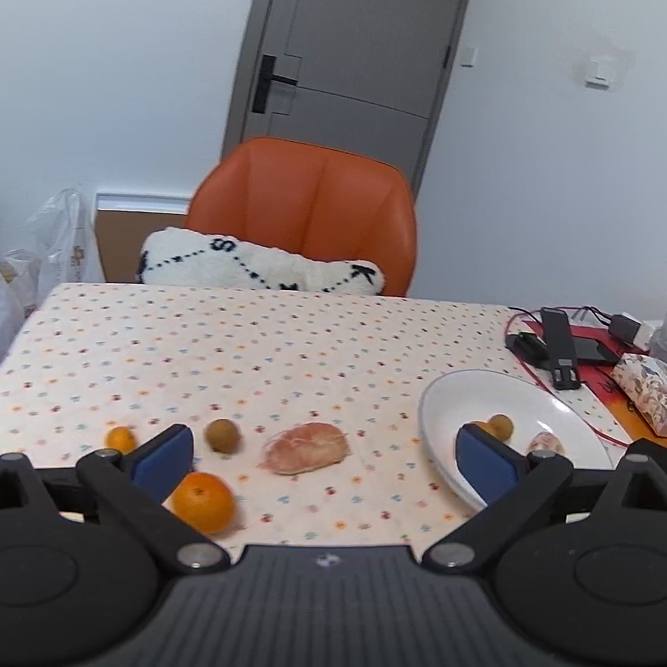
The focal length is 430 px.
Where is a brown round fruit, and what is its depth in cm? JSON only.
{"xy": [223, 434], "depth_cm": 31.4}
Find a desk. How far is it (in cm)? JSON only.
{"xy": [240, 346], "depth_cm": 45.1}
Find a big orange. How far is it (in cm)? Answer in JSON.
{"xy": [203, 502], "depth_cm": 24.2}
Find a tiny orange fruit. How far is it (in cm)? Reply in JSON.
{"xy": [120, 440], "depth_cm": 27.8}
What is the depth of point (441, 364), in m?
0.502
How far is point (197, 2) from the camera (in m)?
1.208
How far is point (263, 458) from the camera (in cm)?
32.5
